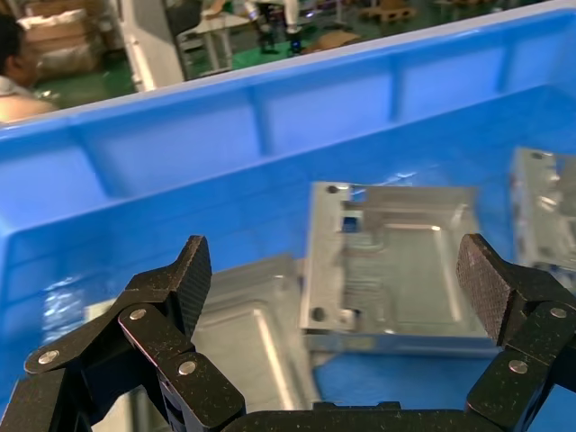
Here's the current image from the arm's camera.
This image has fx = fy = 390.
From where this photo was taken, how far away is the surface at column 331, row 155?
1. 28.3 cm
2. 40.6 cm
2
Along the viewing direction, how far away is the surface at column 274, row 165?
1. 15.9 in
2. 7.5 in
1
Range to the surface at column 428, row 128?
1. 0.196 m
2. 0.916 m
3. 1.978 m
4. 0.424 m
4
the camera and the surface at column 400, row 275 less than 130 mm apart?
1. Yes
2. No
2
